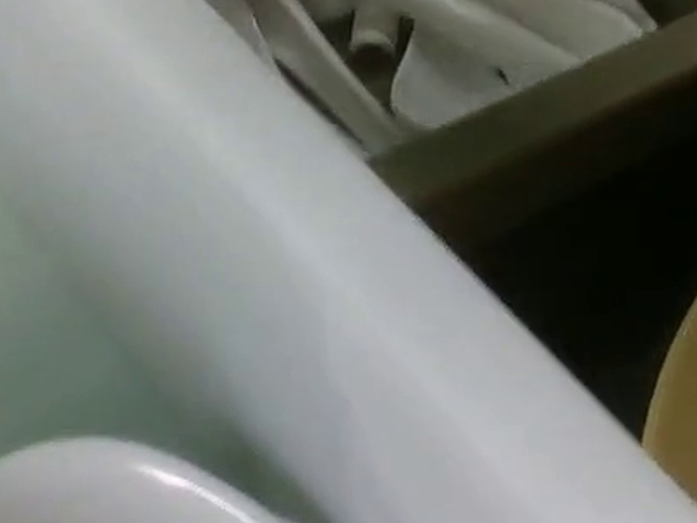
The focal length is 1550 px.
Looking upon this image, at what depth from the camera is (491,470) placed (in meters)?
0.238

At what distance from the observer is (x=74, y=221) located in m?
0.387

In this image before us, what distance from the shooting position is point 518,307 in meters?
0.408

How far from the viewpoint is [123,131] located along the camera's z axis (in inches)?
12.37

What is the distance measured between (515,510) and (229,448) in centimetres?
13.8

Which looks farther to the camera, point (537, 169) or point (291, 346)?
point (537, 169)

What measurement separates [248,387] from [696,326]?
0.304ft

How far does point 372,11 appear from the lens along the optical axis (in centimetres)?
46.6

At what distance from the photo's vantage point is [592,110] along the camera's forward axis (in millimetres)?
337

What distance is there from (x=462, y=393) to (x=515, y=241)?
0.180 metres

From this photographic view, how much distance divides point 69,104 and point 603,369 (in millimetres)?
151

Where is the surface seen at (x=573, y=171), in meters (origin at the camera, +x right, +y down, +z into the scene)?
(0.058, -0.023, 0.395)

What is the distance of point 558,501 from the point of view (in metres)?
0.229

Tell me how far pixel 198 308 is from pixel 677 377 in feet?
0.329

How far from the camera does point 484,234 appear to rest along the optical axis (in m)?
0.401

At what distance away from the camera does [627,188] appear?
0.426 metres

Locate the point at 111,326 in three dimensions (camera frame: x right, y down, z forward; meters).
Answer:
(-0.061, 0.016, 0.409)

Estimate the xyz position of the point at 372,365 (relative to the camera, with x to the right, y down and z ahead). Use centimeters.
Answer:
(0.4, 1.7, 25.9)

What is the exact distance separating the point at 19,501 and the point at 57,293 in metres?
0.115
